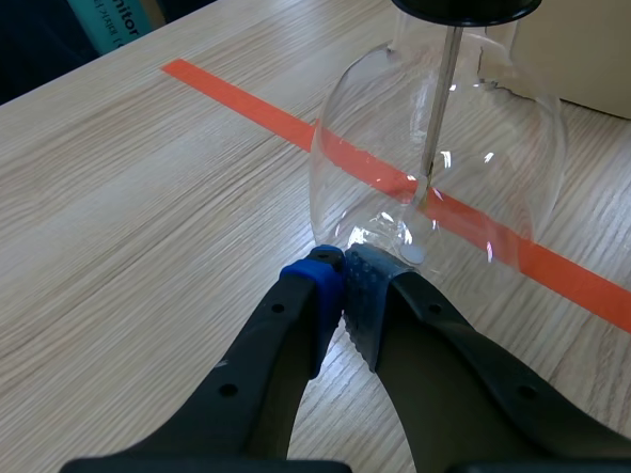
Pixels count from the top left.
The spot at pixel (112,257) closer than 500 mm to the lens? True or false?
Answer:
True
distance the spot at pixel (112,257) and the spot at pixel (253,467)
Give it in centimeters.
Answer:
20.2 cm
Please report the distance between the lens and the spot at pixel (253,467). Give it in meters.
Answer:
0.043 m
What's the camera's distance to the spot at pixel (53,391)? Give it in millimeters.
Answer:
175 mm
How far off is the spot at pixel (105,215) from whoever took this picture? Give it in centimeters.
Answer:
23.8 cm
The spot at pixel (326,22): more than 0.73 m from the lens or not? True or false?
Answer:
False
